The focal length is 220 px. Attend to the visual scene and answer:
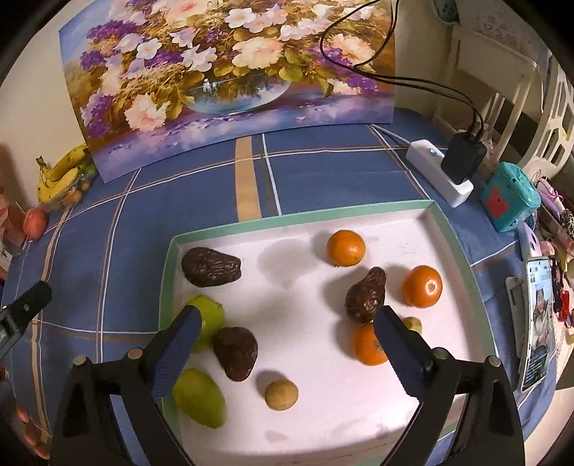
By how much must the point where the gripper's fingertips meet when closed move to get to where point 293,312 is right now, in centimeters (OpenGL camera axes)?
(0.5, -2.2, -5.6)

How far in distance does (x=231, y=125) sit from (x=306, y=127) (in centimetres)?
12.6

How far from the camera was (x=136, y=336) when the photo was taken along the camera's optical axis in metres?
0.178

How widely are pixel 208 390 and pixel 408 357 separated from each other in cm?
13.6

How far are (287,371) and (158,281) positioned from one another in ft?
0.528

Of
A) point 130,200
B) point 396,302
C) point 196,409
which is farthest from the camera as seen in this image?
point 130,200

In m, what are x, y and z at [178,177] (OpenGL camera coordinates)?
(-0.160, 0.101, -0.290)

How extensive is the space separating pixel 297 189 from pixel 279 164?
55 mm

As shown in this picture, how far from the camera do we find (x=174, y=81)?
236 millimetres

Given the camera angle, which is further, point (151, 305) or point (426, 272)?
point (151, 305)

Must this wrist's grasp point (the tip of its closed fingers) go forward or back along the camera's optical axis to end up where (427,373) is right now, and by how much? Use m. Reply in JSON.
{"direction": "back", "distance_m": 0.073}

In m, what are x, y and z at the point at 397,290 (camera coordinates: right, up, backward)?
(0.106, -0.043, -0.187)

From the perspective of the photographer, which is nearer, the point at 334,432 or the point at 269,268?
the point at 334,432

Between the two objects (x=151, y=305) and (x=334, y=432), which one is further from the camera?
(x=151, y=305)

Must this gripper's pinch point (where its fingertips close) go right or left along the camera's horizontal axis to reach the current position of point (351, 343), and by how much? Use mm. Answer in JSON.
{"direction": "right", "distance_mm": 54}

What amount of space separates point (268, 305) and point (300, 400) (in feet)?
0.291

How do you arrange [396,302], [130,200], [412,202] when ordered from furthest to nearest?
1. [130,200]
2. [412,202]
3. [396,302]

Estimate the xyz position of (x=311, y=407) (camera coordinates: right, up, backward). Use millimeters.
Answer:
(20, -130, -142)

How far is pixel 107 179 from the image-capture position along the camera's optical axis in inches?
12.51

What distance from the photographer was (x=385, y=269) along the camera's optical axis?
20.0 cm

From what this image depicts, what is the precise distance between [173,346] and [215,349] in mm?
86

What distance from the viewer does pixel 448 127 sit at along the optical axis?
13.91 inches

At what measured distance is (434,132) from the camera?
34.6 centimetres

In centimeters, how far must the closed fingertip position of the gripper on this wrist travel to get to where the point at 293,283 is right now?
7.0

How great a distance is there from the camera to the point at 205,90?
10.28 inches

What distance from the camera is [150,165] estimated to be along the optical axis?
0.323 metres

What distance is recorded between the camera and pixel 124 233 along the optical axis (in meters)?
0.244
